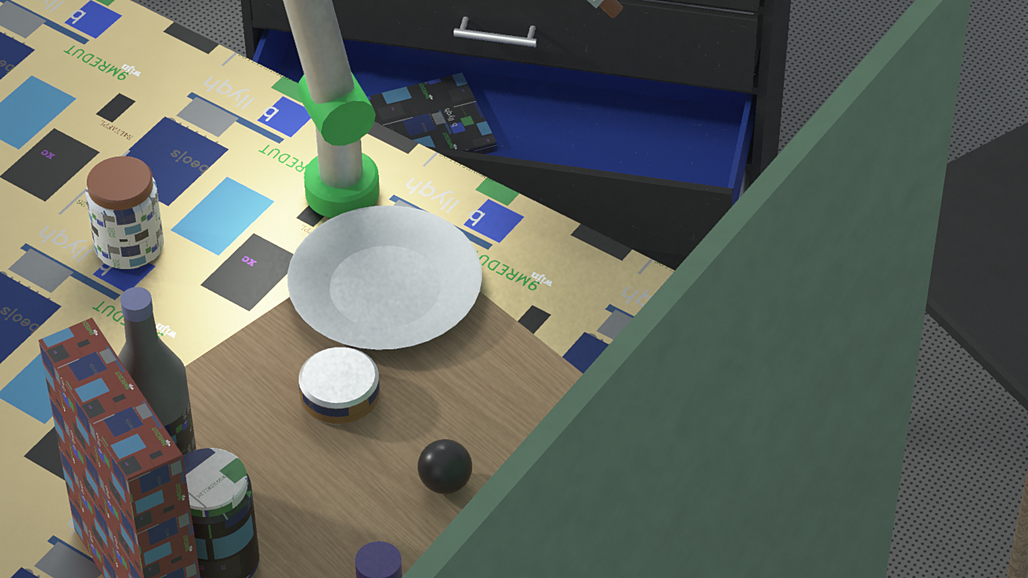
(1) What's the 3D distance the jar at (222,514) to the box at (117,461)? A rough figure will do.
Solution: roughly 20 cm
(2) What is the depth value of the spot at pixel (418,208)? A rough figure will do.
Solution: roughly 333 cm
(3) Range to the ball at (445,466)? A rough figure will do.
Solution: roughly 302 cm
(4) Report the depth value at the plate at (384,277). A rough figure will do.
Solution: roughly 325 cm
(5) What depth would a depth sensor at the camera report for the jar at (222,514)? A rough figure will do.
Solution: roughly 288 cm
